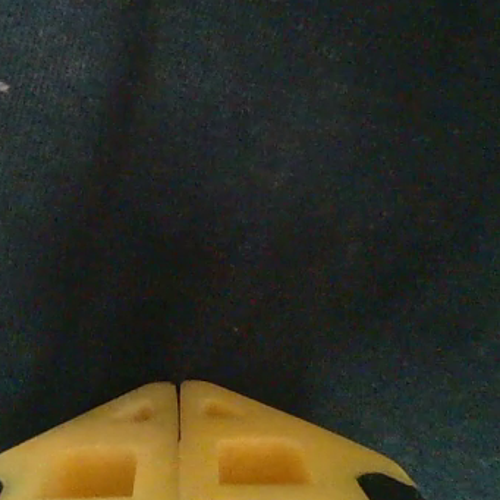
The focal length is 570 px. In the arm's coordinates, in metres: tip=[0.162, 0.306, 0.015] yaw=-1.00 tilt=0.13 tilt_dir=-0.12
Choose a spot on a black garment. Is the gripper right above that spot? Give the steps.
Black garment: at (280, 106)
Spot straight below the gripper: (176, 405)
Gap right in the image ≈ 0.016 m
Gap up in the image ≈ 0.049 m
Image right, in the arm's axes = (cos(yaw), sin(yaw)) = (cos(-1.00), sin(-1.00)) = (0.540, -0.841)
Image up, in the arm's axes = (-sin(yaw), cos(yaw)) = (0.841, 0.540)
Move = gap right × image right + gap up × image up = 0.016 × (0.540, -0.841) + 0.049 × (0.841, 0.540) = (0.050, 0.013) m
Goal = tip + move = (0.162, 0.306) + (0.050, 0.013) = (0.212, 0.319) m
Distance to move = √(0.050² + 0.013²) = 0.052 m
Lined up (within 0.02 m)? 0.052 ≥ 0.02, so no
